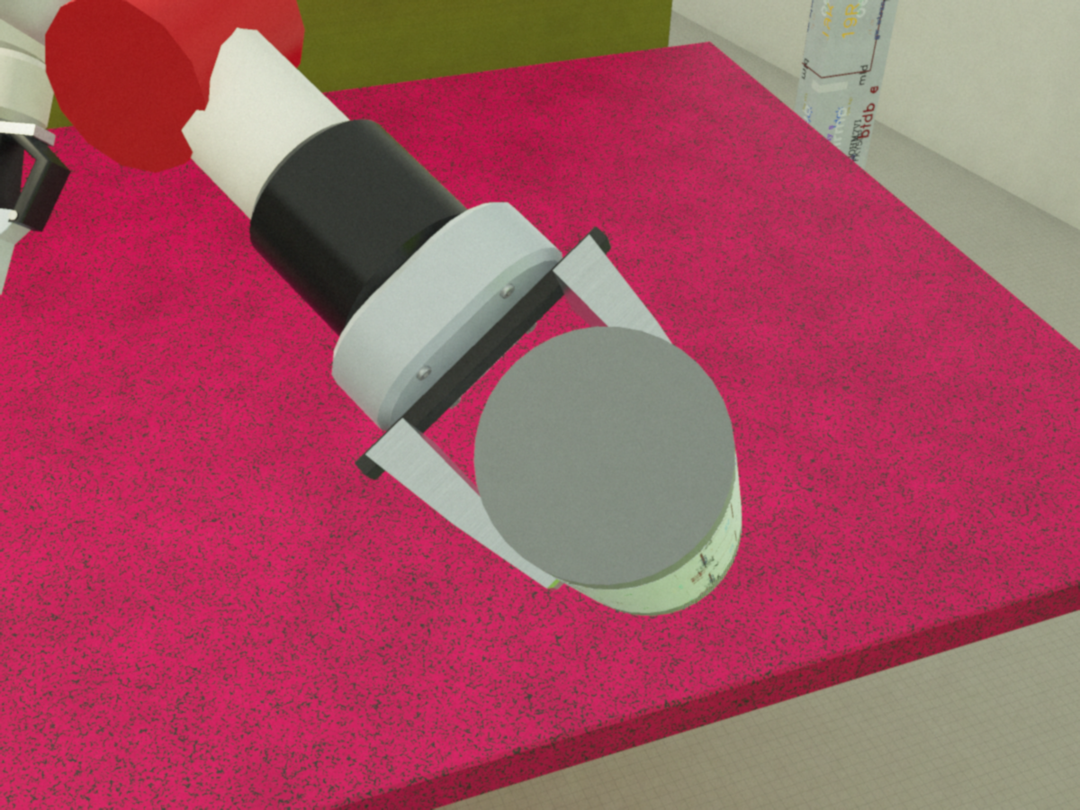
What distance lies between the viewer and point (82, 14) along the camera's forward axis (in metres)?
0.414

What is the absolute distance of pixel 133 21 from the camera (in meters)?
0.408

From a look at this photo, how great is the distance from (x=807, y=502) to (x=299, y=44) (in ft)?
1.682

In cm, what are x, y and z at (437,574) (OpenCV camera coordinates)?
(-6.1, 10.2, 80.5)

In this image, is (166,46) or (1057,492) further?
(1057,492)

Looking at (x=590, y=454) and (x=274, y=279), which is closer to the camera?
(x=590, y=454)

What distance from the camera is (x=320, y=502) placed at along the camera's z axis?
33.55 inches

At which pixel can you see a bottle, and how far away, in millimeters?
[613,469], 302 millimeters

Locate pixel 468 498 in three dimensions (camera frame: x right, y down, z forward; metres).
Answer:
(-0.021, 0.027, 0.386)

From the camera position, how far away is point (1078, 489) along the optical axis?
0.886m

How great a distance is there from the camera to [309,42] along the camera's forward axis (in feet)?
4.637

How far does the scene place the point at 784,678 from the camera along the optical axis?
75.9 cm

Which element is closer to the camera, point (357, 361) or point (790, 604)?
point (357, 361)

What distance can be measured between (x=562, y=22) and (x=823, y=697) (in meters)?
0.993

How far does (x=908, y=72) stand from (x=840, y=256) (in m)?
2.302

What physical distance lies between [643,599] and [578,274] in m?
0.098

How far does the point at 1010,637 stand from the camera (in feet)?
6.521

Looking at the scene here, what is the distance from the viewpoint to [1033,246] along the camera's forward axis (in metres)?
2.891
